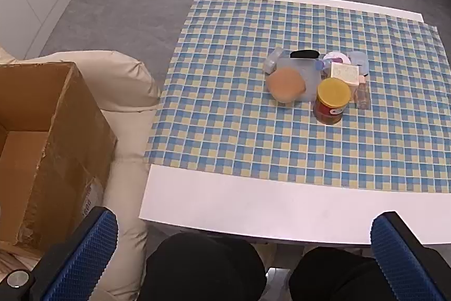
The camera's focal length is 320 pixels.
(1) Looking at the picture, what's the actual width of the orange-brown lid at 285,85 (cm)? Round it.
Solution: About 6 centimetres.
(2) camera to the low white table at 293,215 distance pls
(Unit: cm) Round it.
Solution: About 47 centimetres.
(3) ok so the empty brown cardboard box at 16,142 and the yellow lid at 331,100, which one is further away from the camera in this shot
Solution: The empty brown cardboard box.
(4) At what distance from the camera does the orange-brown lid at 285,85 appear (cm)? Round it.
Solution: About 53 centimetres.
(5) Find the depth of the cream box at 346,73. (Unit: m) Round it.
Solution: About 0.53 metres.
